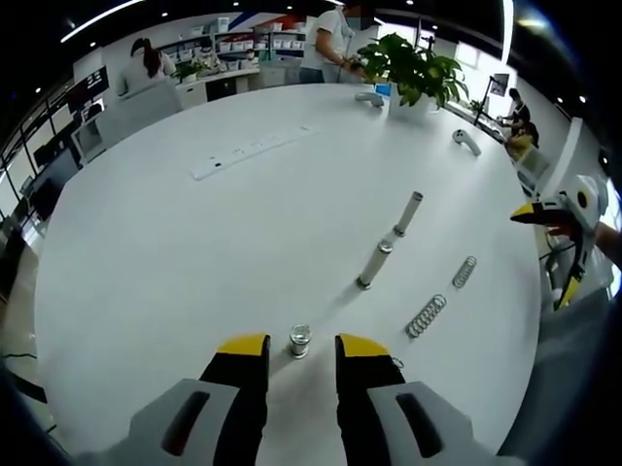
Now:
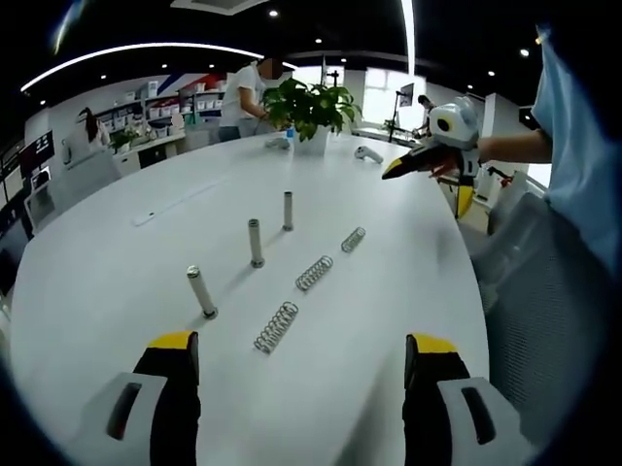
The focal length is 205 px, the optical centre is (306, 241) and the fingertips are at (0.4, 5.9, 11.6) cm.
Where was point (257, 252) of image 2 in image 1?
[369, 273]
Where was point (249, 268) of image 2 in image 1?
[354, 286]
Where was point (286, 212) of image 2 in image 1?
[406, 214]
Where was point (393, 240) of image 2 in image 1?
[497, 275]
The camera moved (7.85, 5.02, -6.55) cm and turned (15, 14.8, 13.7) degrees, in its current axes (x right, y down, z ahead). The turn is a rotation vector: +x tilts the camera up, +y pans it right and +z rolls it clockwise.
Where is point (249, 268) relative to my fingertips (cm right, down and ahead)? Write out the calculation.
Same point in image 1: (354, 286)
Lens distortion: small
With the camera's turn undone = (354, 286) rotated by (-15, -14.8, -13.7) degrees = (319, 337)
Parallax in x = 319 − 249 = 70 px
Pixels from centre = 319 − 306 = 13 px
Depth = (focal length × move right − pixels from centre × move ahead) ÷ parallax = (205 × 7.85 − 13 × (-6.55)) ÷ 70 = (1609.25 − (-85.15)) ÷ 70 = 1694.4 ÷ 70 = 24.2 cm
Right of the camera ≈ -7.0 cm
Down from the camera ≈ 3.4 cm
From the fingertips = (right, down, depth) − fingertips = (-7.0, 3.4, 24.2) − (0.4, 5.9, 11.6) = (-7.4, -2.5, 12.6) cm
Between the fingers? no
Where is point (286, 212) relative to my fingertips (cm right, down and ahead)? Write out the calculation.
Same point in image 1: (406, 214)
Lens distortion: too large to triangulate
Depth by eye ≈ 29.0 cm
Right of the camera = (x − centre x) × depth ÷ focal length = (286 − 306) × 29.0 ÷ 205 = -2.8 cm
Down from the camera = (y − centre y) × depth ÷ focal length = (212 − 241) × 29.0 ÷ 205 = -4.1 cm
From the fingertips = (right, down, depth) − fingertips = (-2.8, -4.1, 29.0) − (0.4, 5.9, 11.6) = (-3.2, -10.0, 17.4) cm
Between the fingers? no
